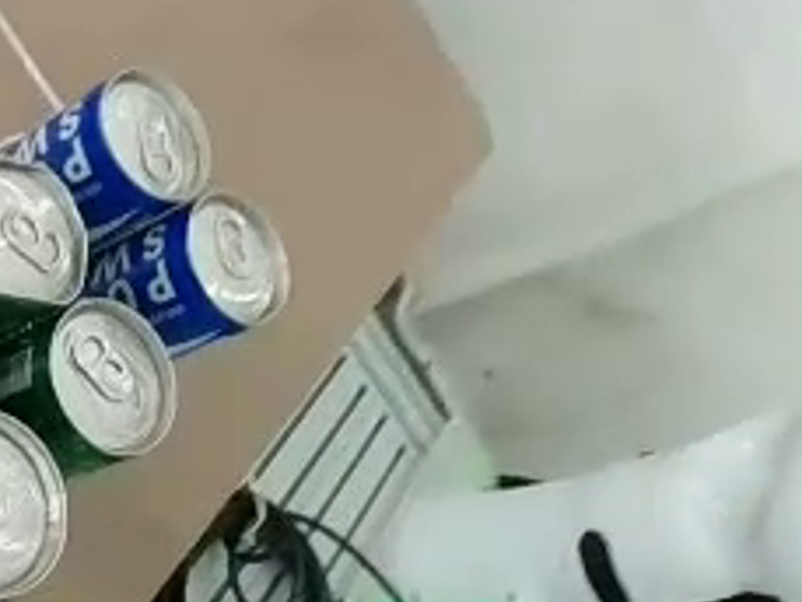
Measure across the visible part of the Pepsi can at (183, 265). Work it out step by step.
Physical size: about 4.6 cm
Edges: (162, 220), (217, 337)
Apparent size = sqrt((217 - 162)^2 + (337 - 220)^2) = 129 px
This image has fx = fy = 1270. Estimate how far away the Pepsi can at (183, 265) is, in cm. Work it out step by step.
Distance from the camera = focal length * physical size / apparent size = 1270 * 4.6 / 129 = 45.3 cm
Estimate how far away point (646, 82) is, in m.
1.724
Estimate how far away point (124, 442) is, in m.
0.392
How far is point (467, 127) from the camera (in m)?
0.895
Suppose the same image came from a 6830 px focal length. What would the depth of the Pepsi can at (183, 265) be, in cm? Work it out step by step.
Distance from the camera = focal length * physical size / apparent size = 6830 * 4.6 / 129 = 243.6 cm
